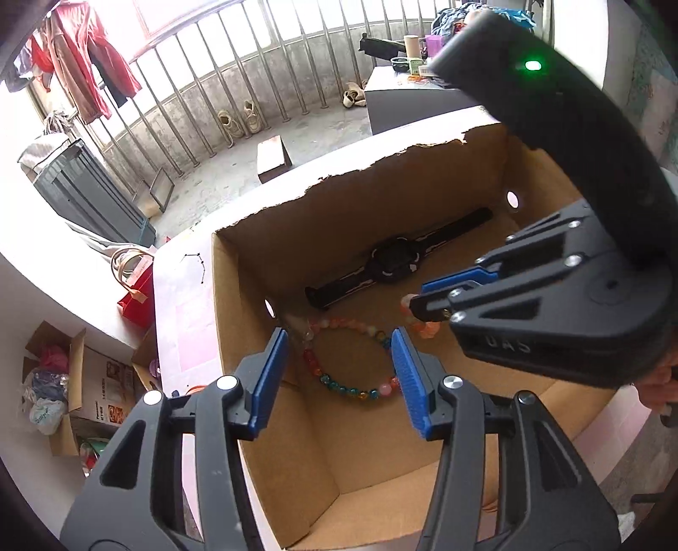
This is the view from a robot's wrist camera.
Could you work out the distance between the grey cabinet near column 415, row 98 and the balcony railing near column 254, row 85? Roughly is fine. Write numbers in words. Answer: One thousand three hundred millimetres
How far back from the lens is the grey cabinet near column 415, row 98? Roughly is fine. Write numbers in words. Answer: Six hundred fifty-eight millimetres
Find the distance between the balcony railing near column 254, row 85 and the camera. Roughly is fine. Write numbers in words. Answer: One thousand three hundred fifty-three millimetres
Depth estimate for the cardboard box near column 382, row 187, please. Roughly is fine. Write numbers in words. Answer: One hundred ninety-six millimetres
The spot at pixel column 239, row 172 is less than 2000 millimetres from camera, true? Answer: Yes
How far apart, point to point, are the cardboard box near column 382, row 187 and the spot at pixel column 185, row 190? Roughly is fine. Write numbers in words. Answer: One thousand seven hundred one millimetres
Find the distance between the spot at pixel column 245, row 152 and the camera. Roughly is fine. Write numbers in words. Answer: One thousand four hundred eighty-three millimetres
Checking: how far is the spot at pixel column 325, row 143 from my camera right now? Roughly is fine. Write numbers in words. Answer: One thousand three hundred thirteen millimetres
